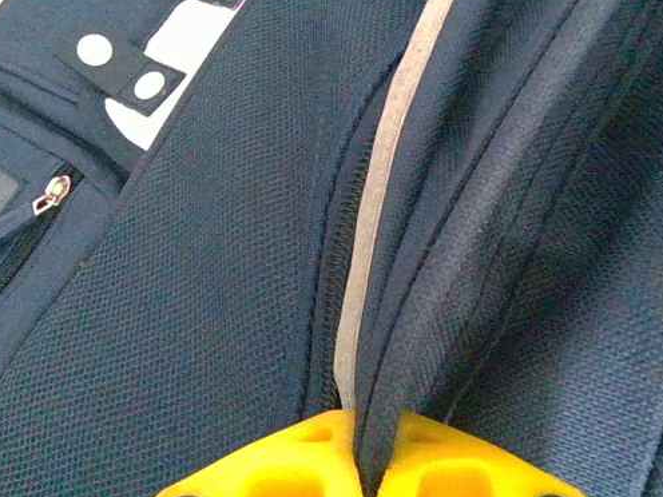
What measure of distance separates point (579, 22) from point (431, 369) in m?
0.066

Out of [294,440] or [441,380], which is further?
[441,380]

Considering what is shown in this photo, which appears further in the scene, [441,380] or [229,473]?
[441,380]

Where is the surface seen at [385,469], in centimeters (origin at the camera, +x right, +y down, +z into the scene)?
(0.7, 2.9, 6.9)

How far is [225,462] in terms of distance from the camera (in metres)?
0.072

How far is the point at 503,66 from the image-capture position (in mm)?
89

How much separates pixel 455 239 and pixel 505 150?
0.016 metres

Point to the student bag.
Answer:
(191,298)

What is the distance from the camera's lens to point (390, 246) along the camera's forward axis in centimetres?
9.2

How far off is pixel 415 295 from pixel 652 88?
0.070m

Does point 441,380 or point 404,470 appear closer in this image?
point 404,470

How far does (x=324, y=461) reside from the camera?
7.2 centimetres

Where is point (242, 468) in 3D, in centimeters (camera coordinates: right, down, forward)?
(-1.2, 2.9, 7.1)

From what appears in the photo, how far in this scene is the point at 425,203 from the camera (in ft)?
0.291

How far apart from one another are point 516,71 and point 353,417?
0.063m

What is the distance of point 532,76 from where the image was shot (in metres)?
0.084

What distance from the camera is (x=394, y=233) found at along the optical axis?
0.092 metres

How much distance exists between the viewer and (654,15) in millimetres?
100
